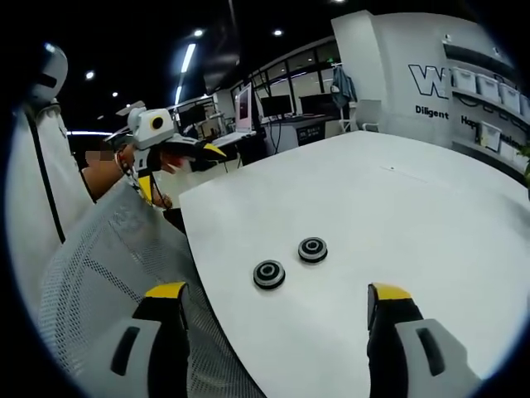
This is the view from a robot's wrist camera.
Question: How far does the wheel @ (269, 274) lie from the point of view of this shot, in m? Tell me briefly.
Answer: About 0.216 m.

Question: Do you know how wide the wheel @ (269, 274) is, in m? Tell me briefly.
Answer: roughly 0.042 m

